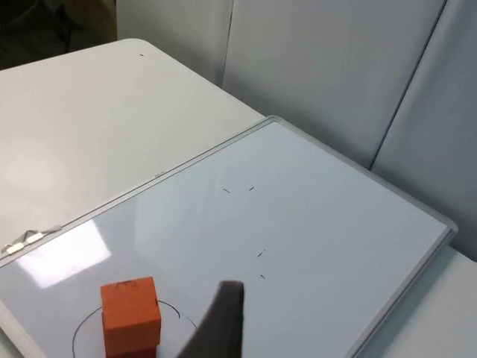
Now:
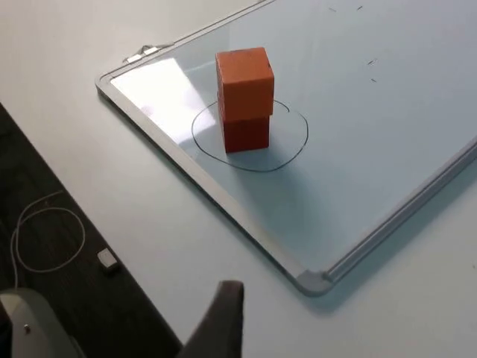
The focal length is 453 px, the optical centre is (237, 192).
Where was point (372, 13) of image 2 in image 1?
[261, 197]
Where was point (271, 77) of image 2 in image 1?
[158, 319]
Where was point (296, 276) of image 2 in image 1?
out of view
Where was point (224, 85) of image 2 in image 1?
[106, 330]
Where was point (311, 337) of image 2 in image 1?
out of view
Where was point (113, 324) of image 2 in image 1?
out of view
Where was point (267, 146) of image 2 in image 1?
out of view
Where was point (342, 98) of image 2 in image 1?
hidden
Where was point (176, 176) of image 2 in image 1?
out of view
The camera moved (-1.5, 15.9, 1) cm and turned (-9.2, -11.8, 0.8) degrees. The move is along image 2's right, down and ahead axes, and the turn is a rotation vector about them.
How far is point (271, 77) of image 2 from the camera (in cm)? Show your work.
Same point in image 1: (158, 319)
Lens distortion: small
Corrected for the turn = (158, 319) rotated by (9.2, 11.8, -0.8) degrees = (254, 242)
Parallax in y = 242 - 77 = 165 px
Pixels from centre = 242 - 192 = 50 px
Depth = (focal length * move down - pixels from centre * move ahead) / parallax = (453 * 15.9 - 50 * 1) / 165 = (7202.7 - 50) / 165 = 7152.7 / 165 = 43.3 cm
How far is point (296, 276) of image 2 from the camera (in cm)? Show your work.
Same point in image 1: out of view, so can't triangulate
Depth by eye ~ 42.4 cm
